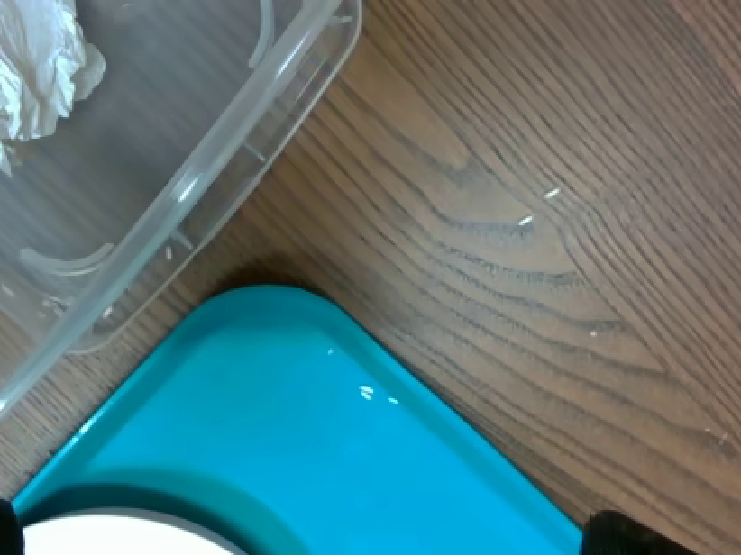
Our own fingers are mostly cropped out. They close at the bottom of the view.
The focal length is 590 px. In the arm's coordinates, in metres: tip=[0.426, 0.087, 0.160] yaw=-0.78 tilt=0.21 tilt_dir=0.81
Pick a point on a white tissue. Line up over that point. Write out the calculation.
White tissue: at (2, 63)
Going straight down, the gripper lands at: (304, 311)
Gap right in the image ~ -0.101 m
Gap up in the image ~ 0.092 m
Image right, in the arm's axes = (cos(yaw), sin(yaw)) = (cos(-0.78), sin(-0.78)) = (0.711, -0.703)
Image up, in the arm's axes = (-sin(yaw), cos(yaw)) = (0.703, 0.711)
Move = gap right * image right + gap up * image up = -0.101 * (0.711, -0.703) + 0.092 * (0.703, 0.711) = (-0.007, 0.136) m
Goal = tip + move = (0.426, 0.087) + (-0.007, 0.136) = (0.419, 0.223) m
Distance to move = sqrt((-0.007)**2 + 0.136**2) = 0.136 m
Lined up already (within 0.02 m)? 0.136 >= 0.02, so no
